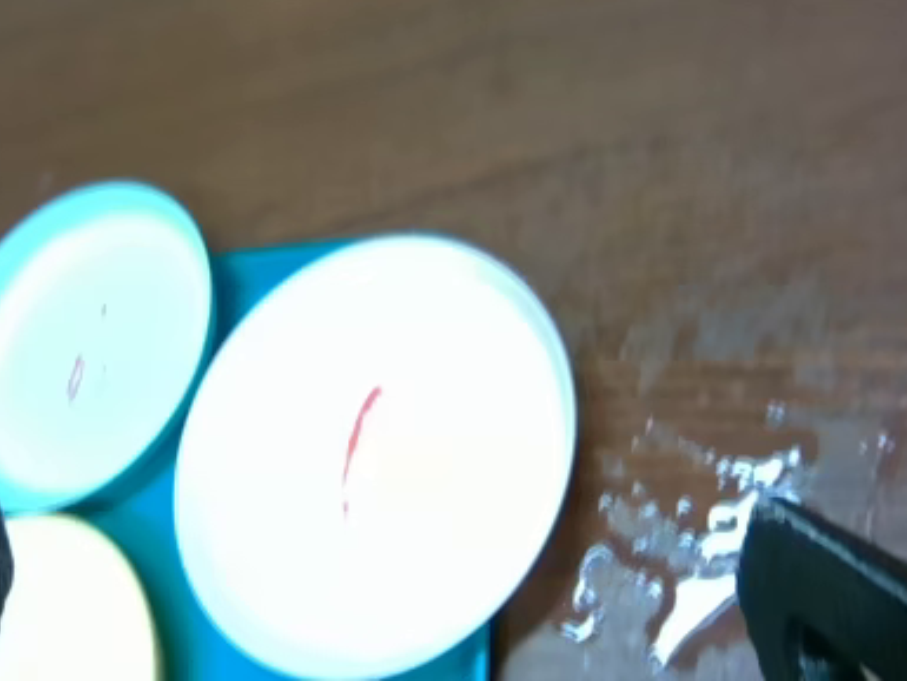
1. How far to the left or right of where the gripper is pointing is the white plate located at (378, 451)? Tell me briefly.
Around 2 millimeters right.
2. If the end effector travels 100 millimeters straight along where it's pointed, does it stop short of the white plate located at (378, 451)? Return a boolean.
true
